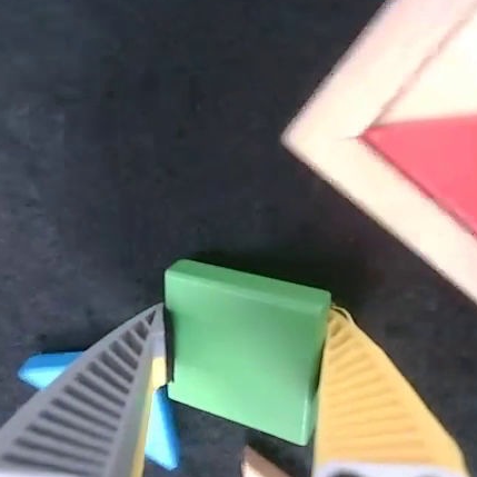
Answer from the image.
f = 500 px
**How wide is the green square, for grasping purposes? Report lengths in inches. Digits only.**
1.3

